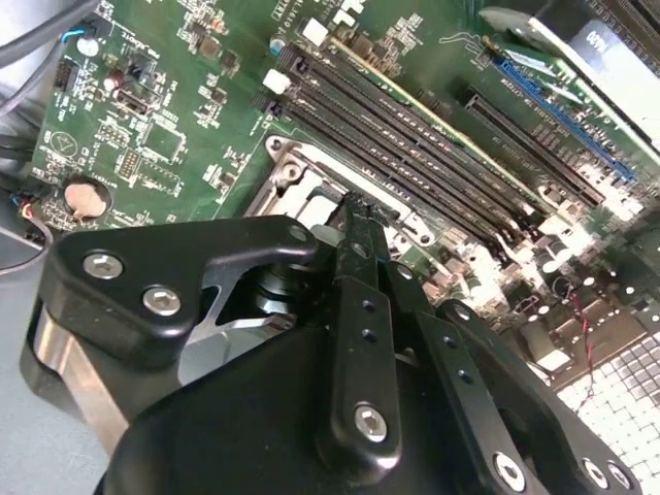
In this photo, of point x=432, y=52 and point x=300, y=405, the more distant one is point x=432, y=52.
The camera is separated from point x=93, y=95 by 183 millimeters.
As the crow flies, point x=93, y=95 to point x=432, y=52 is 151 millimeters.
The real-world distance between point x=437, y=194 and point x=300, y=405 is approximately 161 millimeters.
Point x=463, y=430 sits 68 millimeters from the camera.
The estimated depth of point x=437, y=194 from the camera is 208 millimeters.
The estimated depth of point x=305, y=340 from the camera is 83 millimeters.
